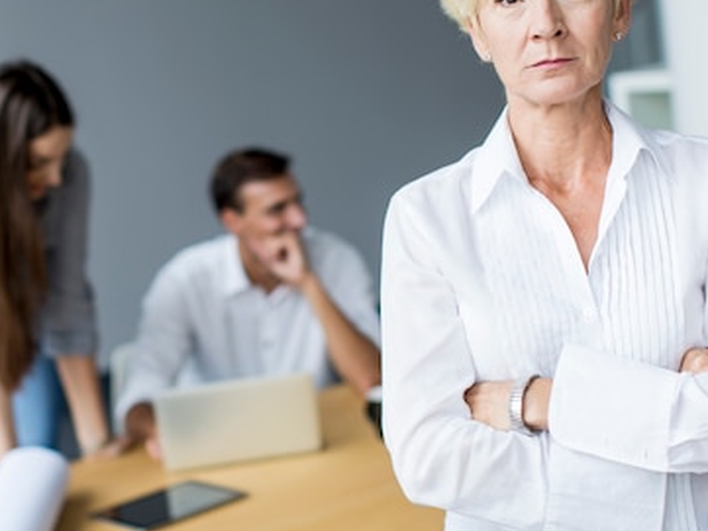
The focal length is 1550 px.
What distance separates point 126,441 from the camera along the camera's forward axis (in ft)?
11.4

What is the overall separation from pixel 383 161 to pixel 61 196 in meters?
5.17

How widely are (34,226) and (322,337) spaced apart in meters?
0.97

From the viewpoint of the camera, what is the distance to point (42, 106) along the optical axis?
3.37 meters

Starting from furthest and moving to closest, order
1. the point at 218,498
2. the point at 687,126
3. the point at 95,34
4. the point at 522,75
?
the point at 95,34, the point at 687,126, the point at 218,498, the point at 522,75

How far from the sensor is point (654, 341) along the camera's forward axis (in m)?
1.79

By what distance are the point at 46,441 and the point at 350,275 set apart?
92 cm

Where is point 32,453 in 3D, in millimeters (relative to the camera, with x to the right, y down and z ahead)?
(-633, 371, 3042)

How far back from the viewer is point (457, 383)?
1.80m

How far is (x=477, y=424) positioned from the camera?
1.77 meters

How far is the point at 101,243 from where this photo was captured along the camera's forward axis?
25.4ft

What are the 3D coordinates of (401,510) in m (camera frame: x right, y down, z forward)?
(0.08, 0.44, 2.83)

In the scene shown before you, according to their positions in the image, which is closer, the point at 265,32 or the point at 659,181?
the point at 659,181

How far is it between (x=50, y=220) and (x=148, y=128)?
4196mm

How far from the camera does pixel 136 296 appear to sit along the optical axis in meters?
7.88

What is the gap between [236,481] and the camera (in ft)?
10.3

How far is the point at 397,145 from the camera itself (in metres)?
8.84

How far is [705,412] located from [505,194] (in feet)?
1.10

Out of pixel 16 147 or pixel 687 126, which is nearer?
pixel 16 147

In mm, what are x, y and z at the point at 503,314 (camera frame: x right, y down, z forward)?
(172, 57, 1806)

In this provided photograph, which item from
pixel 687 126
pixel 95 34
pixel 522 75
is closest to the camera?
pixel 522 75

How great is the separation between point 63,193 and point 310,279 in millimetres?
708

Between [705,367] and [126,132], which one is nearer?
[705,367]
